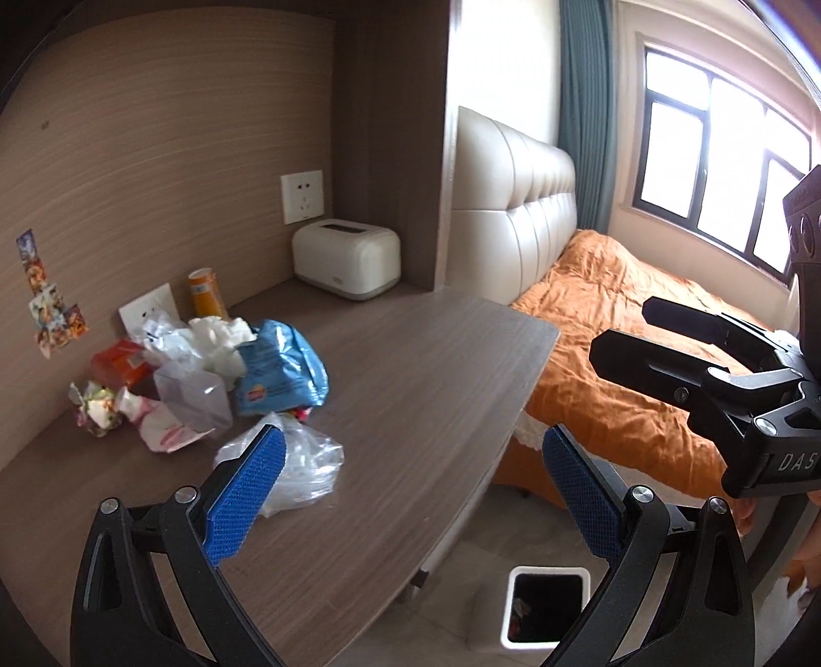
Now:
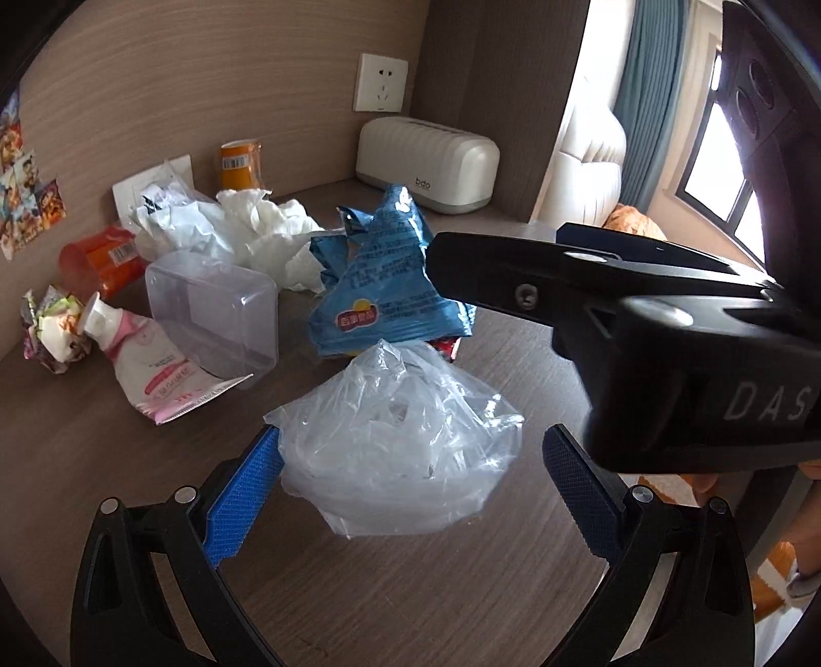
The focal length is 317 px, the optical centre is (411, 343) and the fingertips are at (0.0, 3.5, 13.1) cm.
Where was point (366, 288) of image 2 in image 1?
[257, 379]
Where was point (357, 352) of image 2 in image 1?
[264, 413]
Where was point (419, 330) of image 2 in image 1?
[285, 402]
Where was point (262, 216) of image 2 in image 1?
[217, 334]
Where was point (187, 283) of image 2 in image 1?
[178, 382]
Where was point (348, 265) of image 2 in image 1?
[248, 366]
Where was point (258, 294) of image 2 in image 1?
[215, 386]
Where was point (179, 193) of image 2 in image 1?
[166, 322]
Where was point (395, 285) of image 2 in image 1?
[271, 377]
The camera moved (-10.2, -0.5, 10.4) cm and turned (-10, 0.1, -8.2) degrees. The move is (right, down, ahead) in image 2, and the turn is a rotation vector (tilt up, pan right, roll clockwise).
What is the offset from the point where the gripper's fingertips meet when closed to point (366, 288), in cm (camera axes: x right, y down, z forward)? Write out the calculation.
Same point in image 1: (257, 379)
Lens distortion: too large to triangulate
Depth: about 14.4 cm
Right of the camera = (x - centre x) * depth / focal length = (366 - 411) * 14.4 / 317 = -2.0 cm
Down from the camera = (y - centre y) * depth / focal length = (288 - 343) * 14.4 / 317 = -2.5 cm
Offset = (right, down, depth) - fingertips = (-2.0, -2.5, 14.4) - (0.0, 3.5, 13.1) = (-2.0, -6.0, 1.3) cm
Would closing now pinch that exact spot? no
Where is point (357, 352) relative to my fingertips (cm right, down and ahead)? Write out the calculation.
Same point in image 1: (264, 413)
Lens distortion: too large to triangulate
Depth: about 15.3 cm
Right of the camera = (x - centre x) * depth / focal length = (357 - 411) * 15.3 / 317 = -2.6 cm
Down from the camera = (y - centre y) * depth / focal length = (352 - 343) * 15.3 / 317 = 0.4 cm
Offset = (right, down, depth) - fingertips = (-2.6, 0.4, 15.3) - (0.0, 3.5, 13.1) = (-2.6, -3.1, 2.2) cm
Would closing now pinch that exact spot? no
